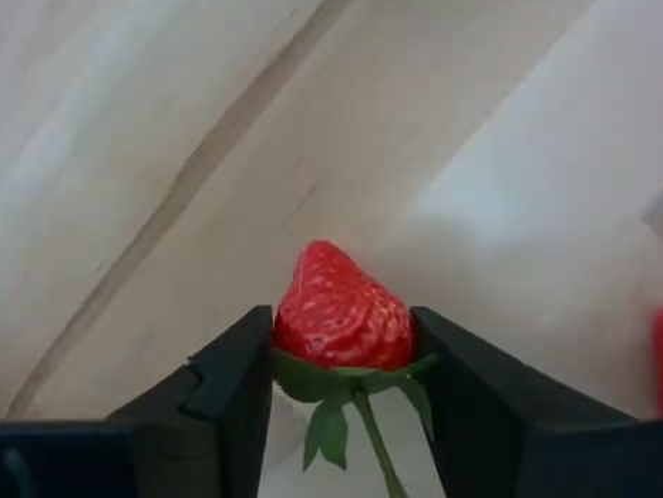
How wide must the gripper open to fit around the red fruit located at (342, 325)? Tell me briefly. The red fruit located at (342, 325) is approximately 29 mm in width.
